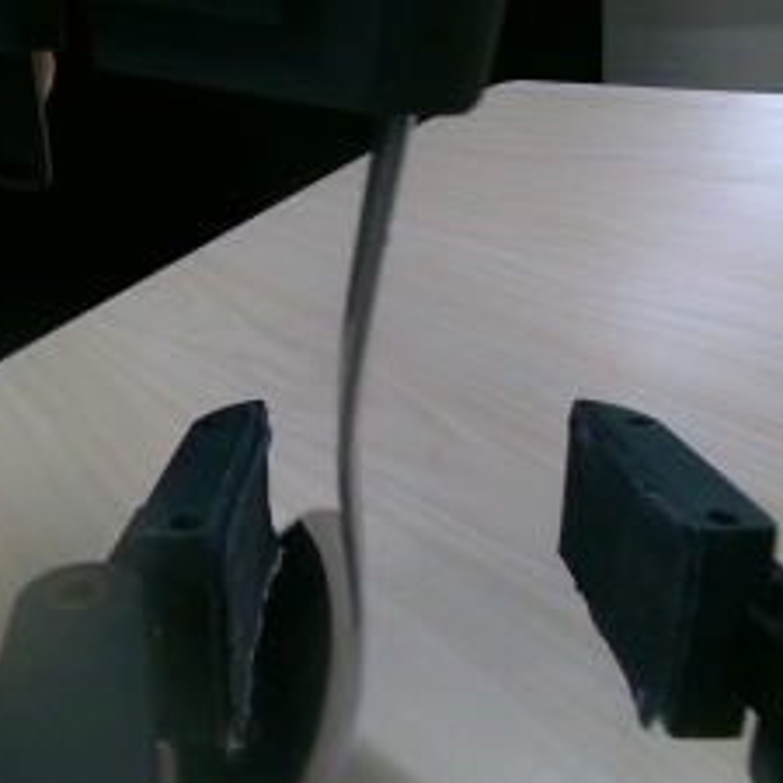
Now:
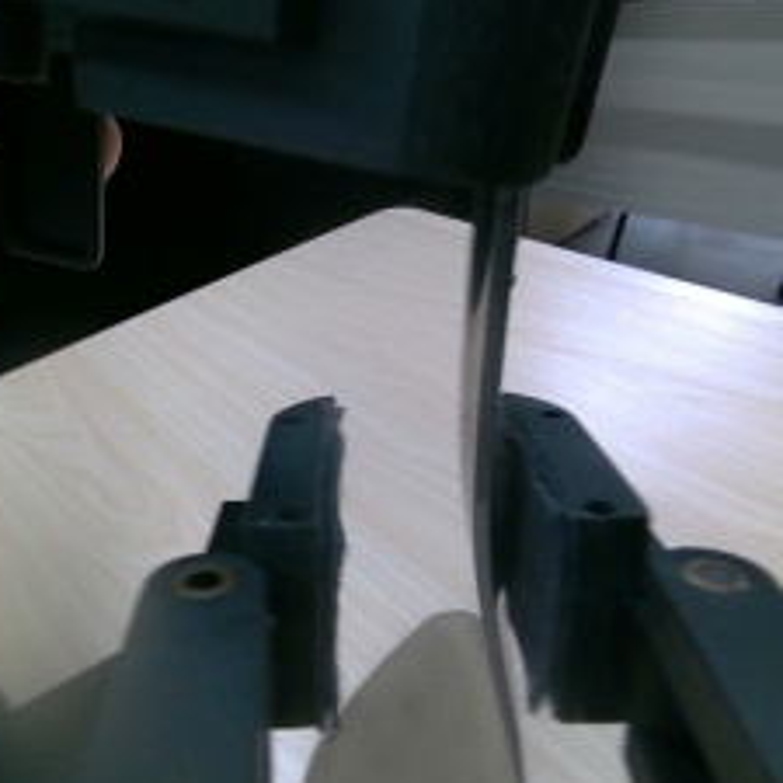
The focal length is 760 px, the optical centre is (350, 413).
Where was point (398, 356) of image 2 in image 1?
[557, 211]
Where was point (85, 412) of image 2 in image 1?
[232, 304]
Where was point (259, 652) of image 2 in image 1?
on the gripper
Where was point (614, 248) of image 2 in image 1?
hidden
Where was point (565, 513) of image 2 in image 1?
on the gripper
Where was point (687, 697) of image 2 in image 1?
on the gripper
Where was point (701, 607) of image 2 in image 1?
on the gripper
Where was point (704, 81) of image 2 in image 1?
out of view
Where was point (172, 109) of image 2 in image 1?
on the gripper
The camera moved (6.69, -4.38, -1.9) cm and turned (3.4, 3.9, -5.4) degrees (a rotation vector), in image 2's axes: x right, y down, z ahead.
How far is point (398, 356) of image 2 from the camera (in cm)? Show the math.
Match in image 1: (557, 211)
Lens distortion: small
Corrected for the turn = (557, 211) rotated by (-3.4, -3.9, 5.4) degrees = (515, 279)
Shift in x = 515 - 398 = 117 px
Pixels from centre = 515 - 350 = 165 px
Depth = (focal length * move right - pixels from centre * move ahead) / shift = (760 * 6.69 - 165 * (-1.9)) / 117 = (5084.4 - (-313.5)) / 117 = 5397.9 / 117 = 46.1 cm
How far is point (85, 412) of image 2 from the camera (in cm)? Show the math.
Match in image 1: (232, 304)
Lens distortion: small
Corrected for the turn = (232, 304) rotated by (-3.4, -3.9, 5.4) degrees = (188, 335)
Shift in x = 188 - 85 = 103 px
Pixels from centre = 188 - 350 = -162 px
Depth = (focal length * move right - pixels from centre * move ahead) / shift = (760 * 6.69 - (-162) * (-1.9)) / 103 = (5084.4 - 307.8) / 103 = 4776.6 / 103 = 46.4 cm
